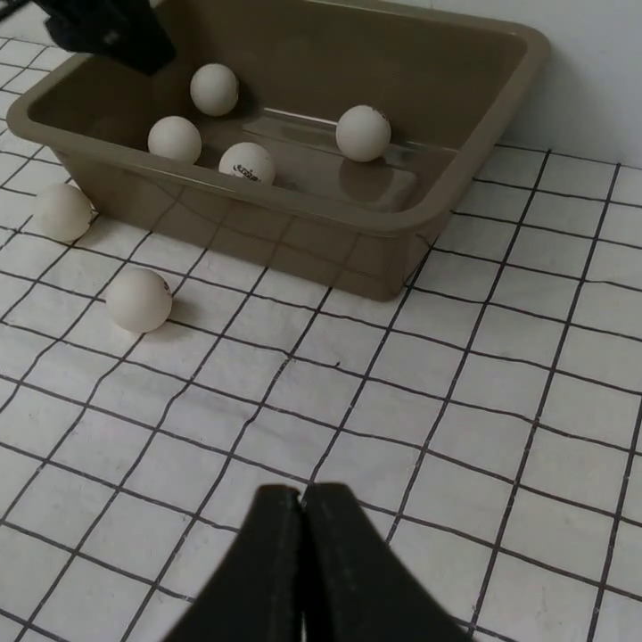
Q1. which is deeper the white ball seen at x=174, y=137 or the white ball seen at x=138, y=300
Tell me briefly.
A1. I think the white ball seen at x=174, y=137.

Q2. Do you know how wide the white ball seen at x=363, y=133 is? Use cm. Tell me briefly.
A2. About 3.9 cm.

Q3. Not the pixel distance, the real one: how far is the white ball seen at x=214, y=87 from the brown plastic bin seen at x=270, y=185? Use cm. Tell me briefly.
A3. Best guess: 22.1 cm.

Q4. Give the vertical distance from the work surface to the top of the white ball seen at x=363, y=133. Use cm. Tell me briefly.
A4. Its top is 4.1 cm up.

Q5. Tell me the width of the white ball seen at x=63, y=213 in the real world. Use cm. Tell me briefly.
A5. About 4.0 cm.

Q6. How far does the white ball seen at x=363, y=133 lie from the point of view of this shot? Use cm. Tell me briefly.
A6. 59.5 cm, roughly.

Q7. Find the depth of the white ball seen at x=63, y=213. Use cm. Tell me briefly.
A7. I'd estimate 57.2 cm.

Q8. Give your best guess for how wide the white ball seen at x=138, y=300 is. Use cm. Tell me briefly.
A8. About 4.1 cm.

